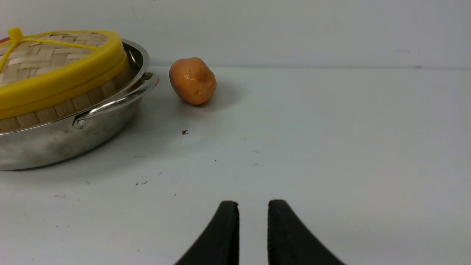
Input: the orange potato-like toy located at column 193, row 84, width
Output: Around 7.0 cm across.
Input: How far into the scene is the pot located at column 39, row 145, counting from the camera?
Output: The camera is 34.5 cm from the pot located at column 39, row 145.
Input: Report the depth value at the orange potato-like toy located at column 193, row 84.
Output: Its depth is about 44.5 cm.
